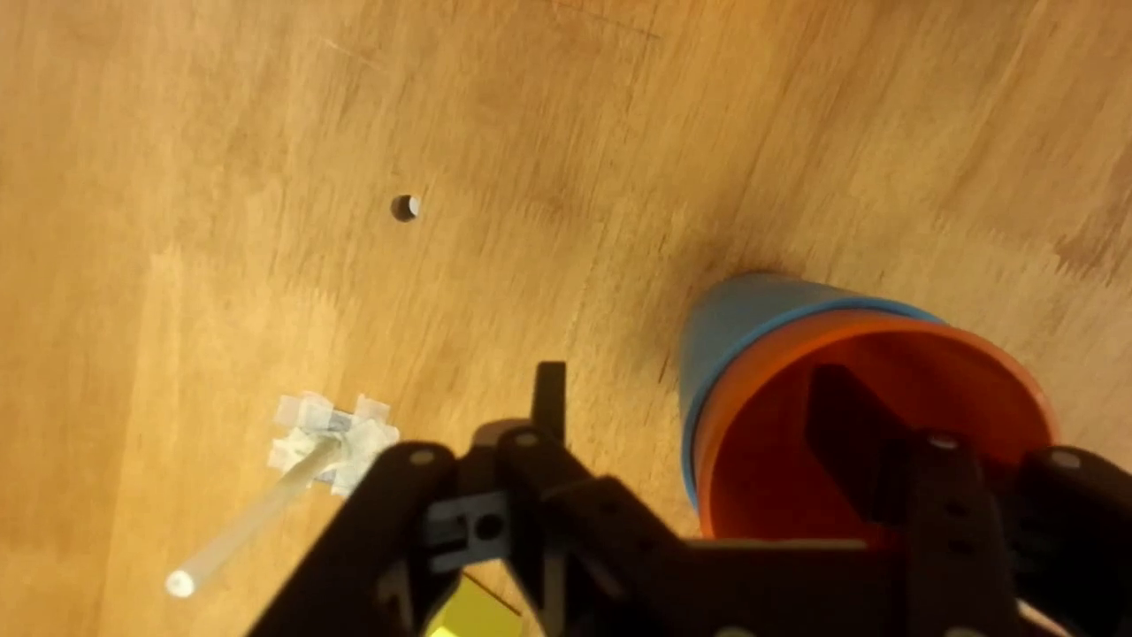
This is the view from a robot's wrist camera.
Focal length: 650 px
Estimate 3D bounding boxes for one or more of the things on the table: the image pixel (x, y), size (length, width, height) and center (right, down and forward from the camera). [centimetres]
white stick: [184, 581], [1.6, 0.7, 9.8], [-9.1, 5.6, 20.7] cm

